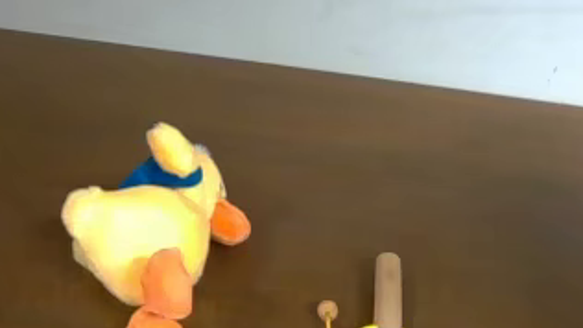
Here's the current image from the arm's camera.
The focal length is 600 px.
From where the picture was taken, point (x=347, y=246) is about 38.7 cm away.
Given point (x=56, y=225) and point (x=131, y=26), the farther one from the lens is point (x=131, y=26).
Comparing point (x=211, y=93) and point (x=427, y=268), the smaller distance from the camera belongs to point (x=427, y=268).
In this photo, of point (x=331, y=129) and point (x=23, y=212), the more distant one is point (x=331, y=129).
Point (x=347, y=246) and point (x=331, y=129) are 15.6 cm apart.
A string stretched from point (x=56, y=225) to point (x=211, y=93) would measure 22.4 cm.
